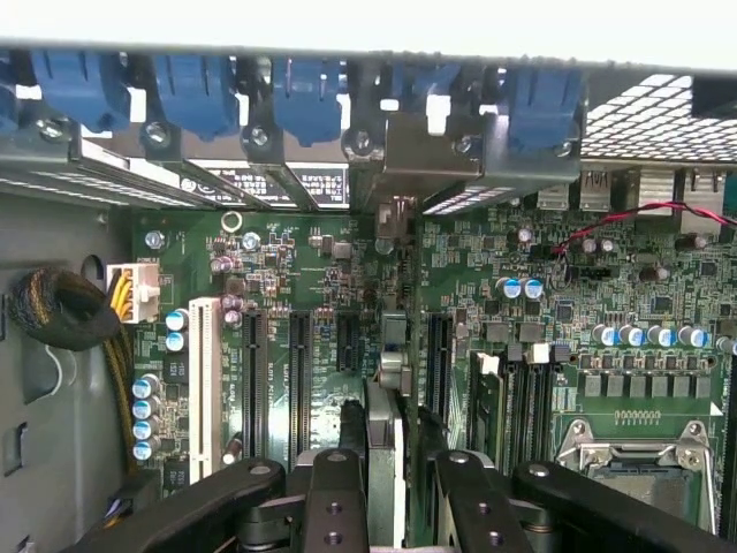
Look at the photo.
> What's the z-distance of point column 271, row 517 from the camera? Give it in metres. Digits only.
0.094
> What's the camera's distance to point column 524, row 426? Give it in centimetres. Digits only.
20.5
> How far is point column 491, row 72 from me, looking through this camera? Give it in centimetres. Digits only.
8.6
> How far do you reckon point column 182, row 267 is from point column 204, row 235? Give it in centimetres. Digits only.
1.7
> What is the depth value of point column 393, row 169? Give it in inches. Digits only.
3.6
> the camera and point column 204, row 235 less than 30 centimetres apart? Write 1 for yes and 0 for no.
1
